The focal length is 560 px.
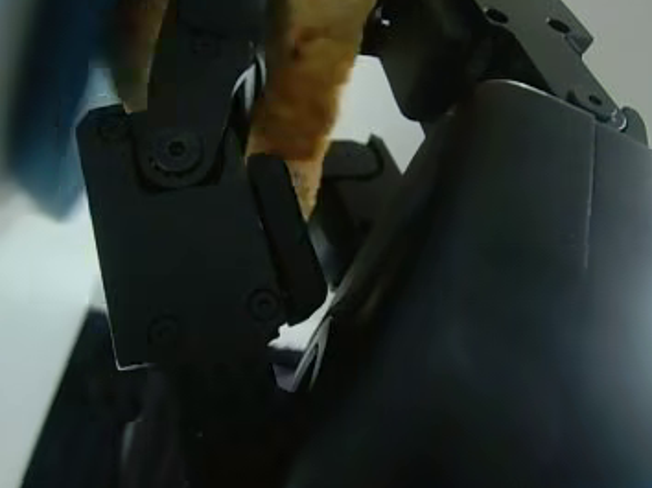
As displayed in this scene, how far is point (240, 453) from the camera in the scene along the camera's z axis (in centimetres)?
7.0

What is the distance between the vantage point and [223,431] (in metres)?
0.071

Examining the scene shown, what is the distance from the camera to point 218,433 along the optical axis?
71mm

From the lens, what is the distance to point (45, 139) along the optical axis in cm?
12.4

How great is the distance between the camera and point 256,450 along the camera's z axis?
0.232 ft

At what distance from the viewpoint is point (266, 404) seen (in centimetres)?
7.2

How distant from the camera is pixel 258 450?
71mm

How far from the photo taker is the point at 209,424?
71 mm

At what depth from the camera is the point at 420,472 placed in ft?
0.181
